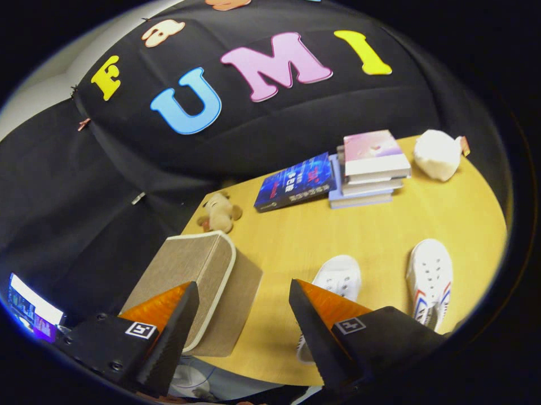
quick q: the point at (120, 106) under 60 inches from the cam? (yes/no)
Answer:
Yes.
quick q: the point at (306, 297) under 7 inches from the cam? (yes/no)
Answer:
Yes.
quick q: the box @ (204, 280) under 20 inches from the cam? (yes/no)
Answer:
Yes.
quick q: the point at (254, 200) under 56 inches from the cam? (yes/no)
Answer:
Yes.
quick q: the point at (390, 269) under 5.4 inches from the cam? (yes/no)
Answer:
No.
quick q: the point at (152, 219) under 21 inches from the cam? (yes/no)
Answer:
No.
If I'm looking through this camera, how far away is the point at (354, 120)? [inches] Roughly is fine. Tell me briefly.
Answer:
From the viewpoint of this photo, the point at (354, 120) is 25 inches away.
